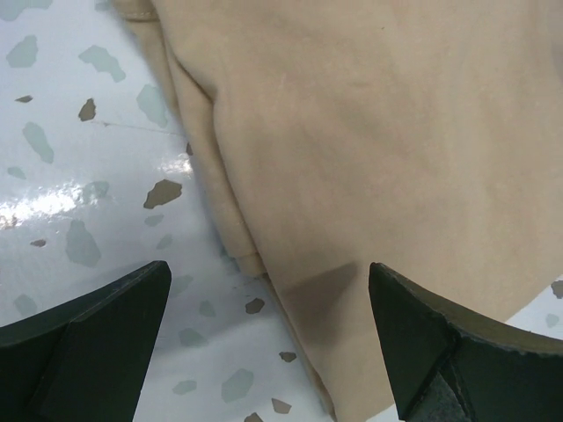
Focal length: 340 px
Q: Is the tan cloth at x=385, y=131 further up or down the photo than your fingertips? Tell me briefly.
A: The tan cloth at x=385, y=131 is further up in the photo.
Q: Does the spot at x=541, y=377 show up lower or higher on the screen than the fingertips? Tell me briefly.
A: In the photo, the spot at x=541, y=377 appears lower than the fingertips.
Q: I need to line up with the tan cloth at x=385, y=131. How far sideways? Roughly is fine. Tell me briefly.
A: Should be 2 inches right.
